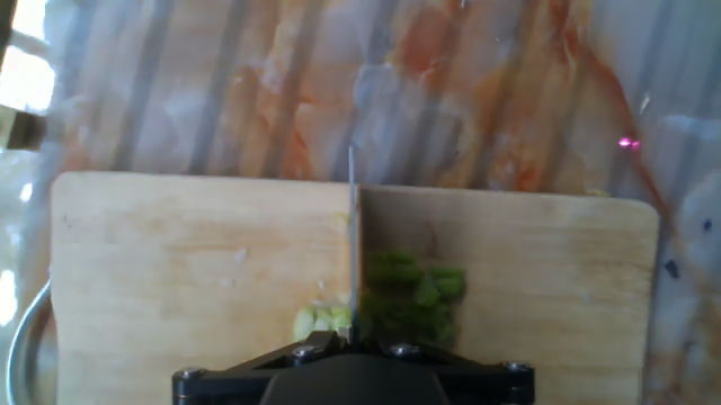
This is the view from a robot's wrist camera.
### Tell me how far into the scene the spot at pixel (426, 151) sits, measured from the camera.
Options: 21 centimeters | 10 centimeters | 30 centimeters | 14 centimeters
30 centimeters

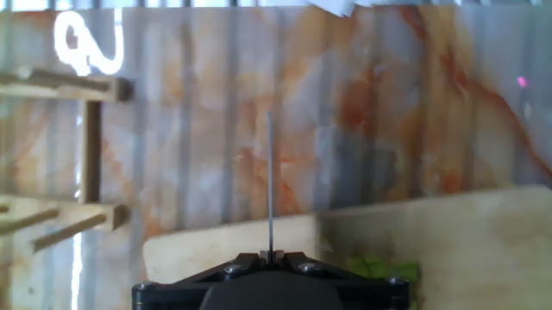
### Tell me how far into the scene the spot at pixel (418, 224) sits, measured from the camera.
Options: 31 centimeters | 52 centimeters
31 centimeters

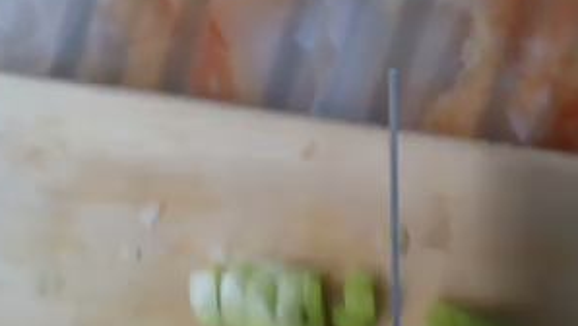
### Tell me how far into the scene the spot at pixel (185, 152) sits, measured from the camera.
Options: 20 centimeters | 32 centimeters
32 centimeters

